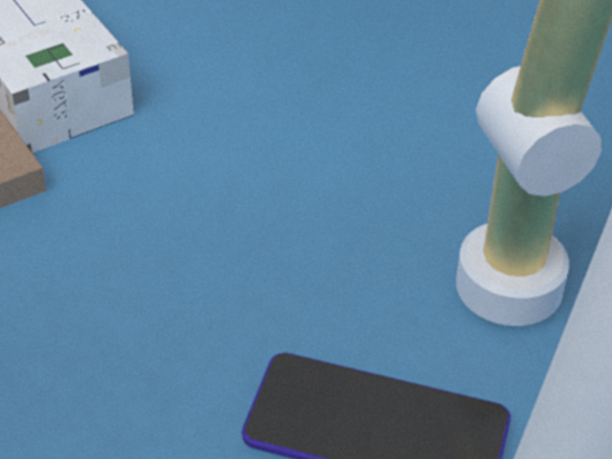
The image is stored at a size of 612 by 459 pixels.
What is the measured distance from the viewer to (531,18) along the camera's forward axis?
1.14 meters

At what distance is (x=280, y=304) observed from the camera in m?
0.90

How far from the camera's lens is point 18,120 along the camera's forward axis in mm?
978

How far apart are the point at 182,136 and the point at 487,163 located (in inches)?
9.19

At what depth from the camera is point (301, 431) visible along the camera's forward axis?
81.4cm

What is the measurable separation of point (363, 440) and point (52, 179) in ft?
1.08

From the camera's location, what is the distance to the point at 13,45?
999 millimetres

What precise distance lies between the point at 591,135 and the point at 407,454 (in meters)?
0.22

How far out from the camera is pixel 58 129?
39.55 inches

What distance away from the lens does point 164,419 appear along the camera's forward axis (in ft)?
2.72

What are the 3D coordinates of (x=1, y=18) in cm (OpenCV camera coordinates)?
(-23.5, -16.2, 102.3)

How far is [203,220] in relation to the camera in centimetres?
95.6

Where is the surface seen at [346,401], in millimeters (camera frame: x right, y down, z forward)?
(25, 107, 831)

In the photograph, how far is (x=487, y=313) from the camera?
0.88 meters

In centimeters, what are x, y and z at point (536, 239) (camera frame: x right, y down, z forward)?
(14.7, 0.7, 85.2)
